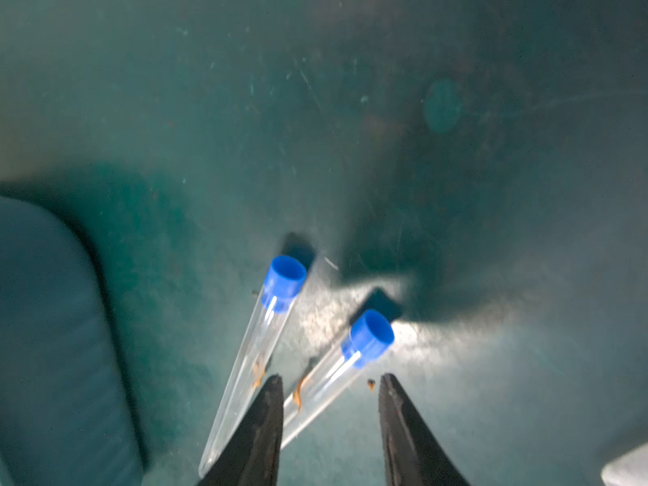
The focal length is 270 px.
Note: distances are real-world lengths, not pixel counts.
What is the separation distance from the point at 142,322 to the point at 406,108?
182mm

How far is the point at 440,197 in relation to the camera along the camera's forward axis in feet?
0.317

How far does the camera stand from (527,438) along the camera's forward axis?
11.3 centimetres

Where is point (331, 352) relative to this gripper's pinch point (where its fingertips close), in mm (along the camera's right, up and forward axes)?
(3, 1, 33)

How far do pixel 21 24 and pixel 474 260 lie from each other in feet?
0.756

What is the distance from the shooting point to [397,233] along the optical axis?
0.345 ft

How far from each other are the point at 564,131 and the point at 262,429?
0.121 meters

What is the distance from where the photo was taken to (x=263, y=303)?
0.407 ft

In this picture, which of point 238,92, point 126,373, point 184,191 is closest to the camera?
point 238,92

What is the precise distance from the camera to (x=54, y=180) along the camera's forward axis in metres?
0.156

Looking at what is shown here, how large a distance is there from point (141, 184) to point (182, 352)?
9.3 centimetres

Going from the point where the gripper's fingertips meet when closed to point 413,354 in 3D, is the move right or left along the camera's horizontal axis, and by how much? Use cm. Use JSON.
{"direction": "right", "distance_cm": 3.7}

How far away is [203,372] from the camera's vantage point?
0.540 ft

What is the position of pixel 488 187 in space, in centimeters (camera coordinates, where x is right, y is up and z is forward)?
(5.6, 1.7, 9.1)

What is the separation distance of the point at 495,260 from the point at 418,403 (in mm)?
70

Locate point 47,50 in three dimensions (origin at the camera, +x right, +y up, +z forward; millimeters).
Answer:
(-134, 87, 131)

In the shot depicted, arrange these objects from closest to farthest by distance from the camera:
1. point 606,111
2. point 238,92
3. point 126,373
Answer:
point 606,111, point 238,92, point 126,373

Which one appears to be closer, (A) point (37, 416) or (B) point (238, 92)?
(B) point (238, 92)

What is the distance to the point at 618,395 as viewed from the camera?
0.321 feet

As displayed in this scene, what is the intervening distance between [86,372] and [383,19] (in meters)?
0.216

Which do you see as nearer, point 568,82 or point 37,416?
point 568,82

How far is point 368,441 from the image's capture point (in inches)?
5.51

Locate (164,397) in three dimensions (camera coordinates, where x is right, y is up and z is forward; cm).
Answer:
(-10.6, -9.6, 18.4)

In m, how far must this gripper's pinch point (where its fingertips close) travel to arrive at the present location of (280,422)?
0.020

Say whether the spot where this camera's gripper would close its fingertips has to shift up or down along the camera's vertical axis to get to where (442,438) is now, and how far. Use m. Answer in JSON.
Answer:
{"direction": "down", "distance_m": 0.035}

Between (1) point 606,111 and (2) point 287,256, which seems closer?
(1) point 606,111

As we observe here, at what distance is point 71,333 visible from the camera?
145 mm
